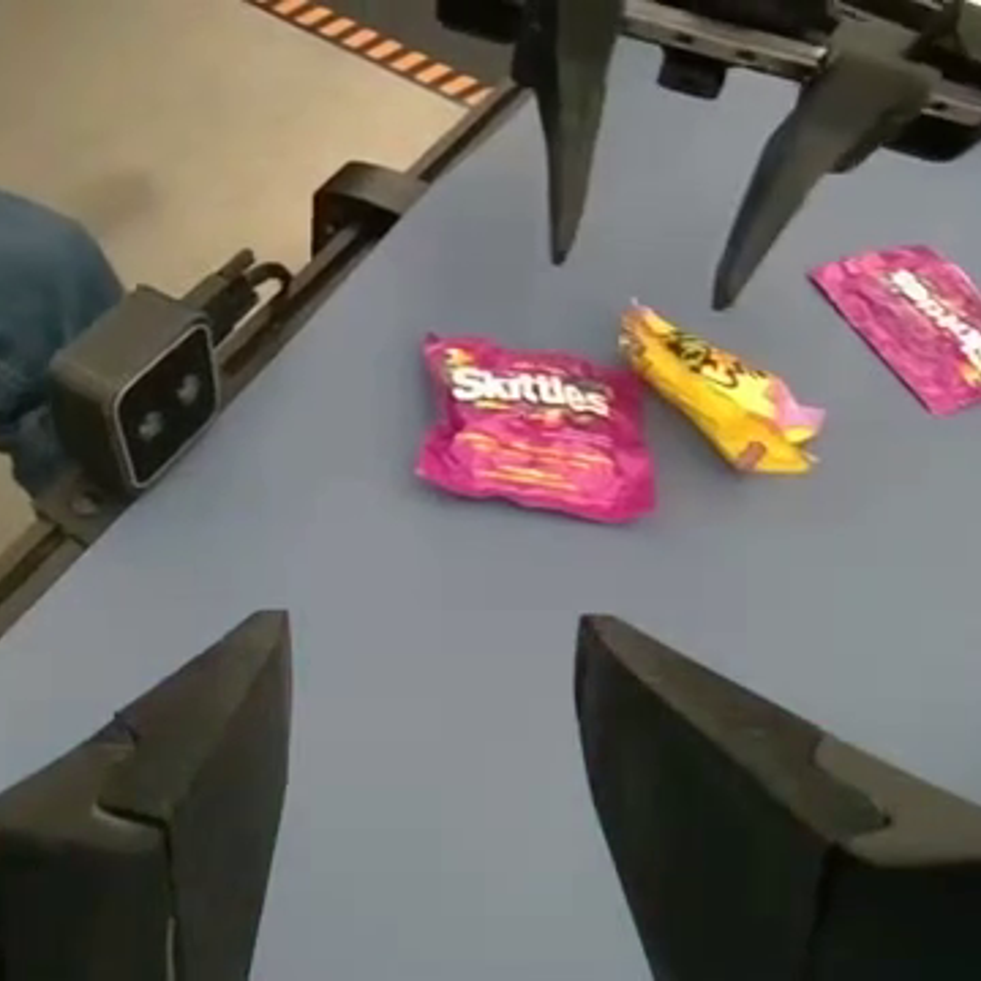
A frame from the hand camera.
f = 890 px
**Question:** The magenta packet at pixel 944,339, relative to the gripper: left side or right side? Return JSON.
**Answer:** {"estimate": "right"}

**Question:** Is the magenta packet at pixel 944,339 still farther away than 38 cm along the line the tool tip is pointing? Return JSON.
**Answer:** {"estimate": false}

